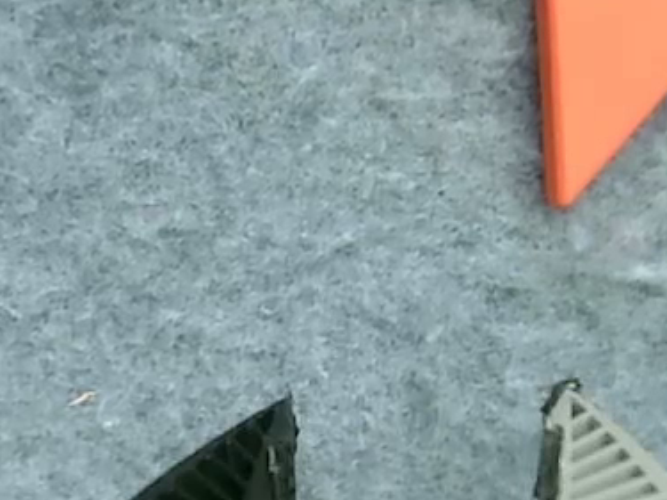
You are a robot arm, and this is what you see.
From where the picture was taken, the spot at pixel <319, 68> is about 13.1 centimeters away.
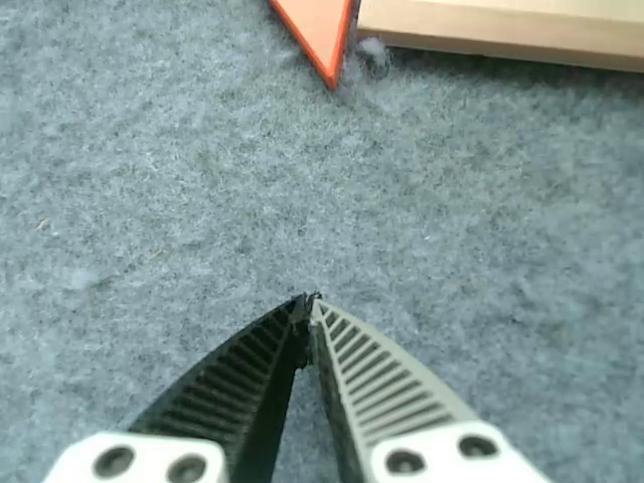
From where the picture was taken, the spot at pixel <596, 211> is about 12.5 centimeters away.
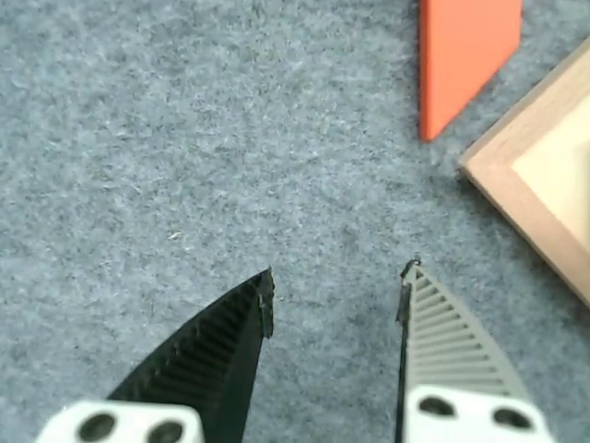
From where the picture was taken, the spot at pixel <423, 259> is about 13.9 centimeters away.
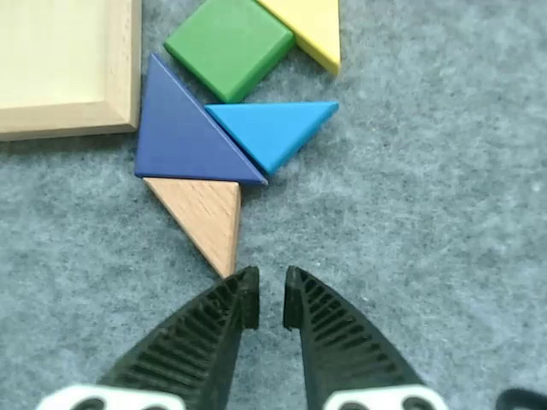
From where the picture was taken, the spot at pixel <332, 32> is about 13.6 centimeters away.
